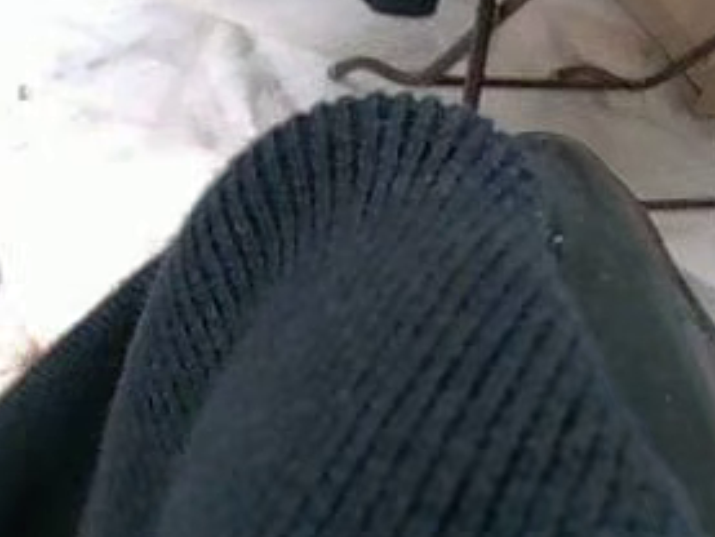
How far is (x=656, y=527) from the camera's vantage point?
6.6 centimetres

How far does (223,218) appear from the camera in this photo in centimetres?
7.0

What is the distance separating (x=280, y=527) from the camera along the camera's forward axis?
6.7 cm

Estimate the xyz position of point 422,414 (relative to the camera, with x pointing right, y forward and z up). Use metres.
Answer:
(0.004, 0.069, -0.010)

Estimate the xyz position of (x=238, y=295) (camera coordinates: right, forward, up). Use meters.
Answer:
(-0.008, 0.069, -0.002)

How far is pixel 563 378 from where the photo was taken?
0.071m

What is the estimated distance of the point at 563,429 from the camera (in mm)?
69

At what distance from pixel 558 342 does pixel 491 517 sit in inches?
0.55

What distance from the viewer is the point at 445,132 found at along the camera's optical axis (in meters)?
0.069

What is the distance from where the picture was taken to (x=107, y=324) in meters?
0.092

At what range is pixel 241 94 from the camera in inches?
60.55

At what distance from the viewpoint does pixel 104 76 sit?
151.1 centimetres

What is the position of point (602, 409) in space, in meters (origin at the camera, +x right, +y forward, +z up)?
(0.017, 0.071, -0.010)
